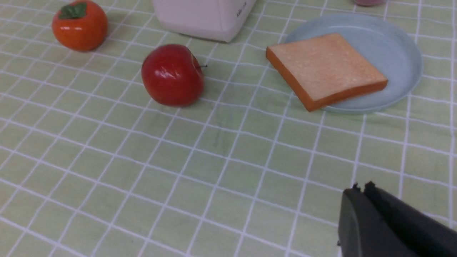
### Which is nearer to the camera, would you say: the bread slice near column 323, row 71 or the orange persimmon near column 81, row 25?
bread slice

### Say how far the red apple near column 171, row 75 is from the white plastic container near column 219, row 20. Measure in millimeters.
123

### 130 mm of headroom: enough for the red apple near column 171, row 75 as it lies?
Yes

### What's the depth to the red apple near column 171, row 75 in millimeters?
401

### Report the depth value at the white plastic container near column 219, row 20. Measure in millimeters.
463

